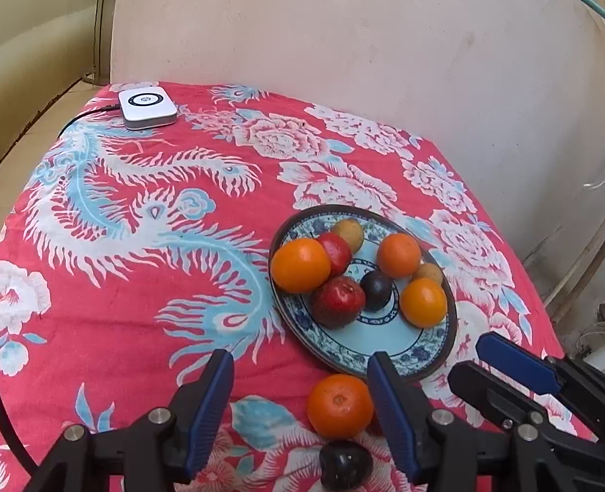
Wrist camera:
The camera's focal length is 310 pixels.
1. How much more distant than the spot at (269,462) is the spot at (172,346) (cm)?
2.6
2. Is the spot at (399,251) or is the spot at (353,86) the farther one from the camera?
spot at (353,86)
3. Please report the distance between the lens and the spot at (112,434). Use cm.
6.2
